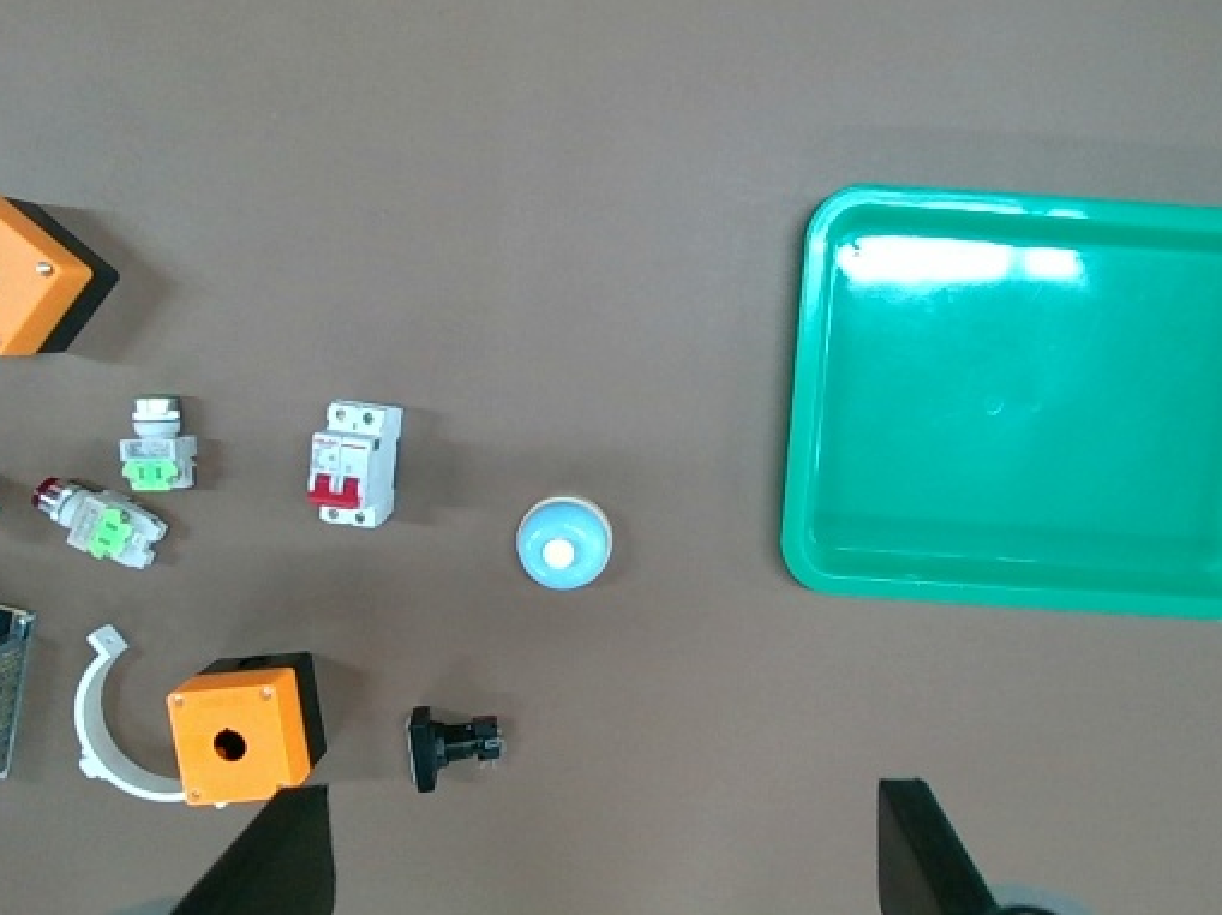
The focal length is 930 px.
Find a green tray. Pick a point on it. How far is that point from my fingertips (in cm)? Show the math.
Where the fingertips would meet: at (604, 798), depth ≈ 16.4 cm
Green tray: at (1055, 594), depth ≈ 61.4 cm
Ahead = object depth - fingertip depth = 61.4 - 16.4 = 45.0 cm
Right of the fingertips ≈ 26.9 cm
Down from the fingertips ≈ 2.9 cm
Total distance = √(ahead² + right² + down²) = √(45.0² + 26.9² + 2.9²) = 52.5 cm
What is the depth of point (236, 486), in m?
0.64
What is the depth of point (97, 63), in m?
0.60
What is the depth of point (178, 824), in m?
0.68
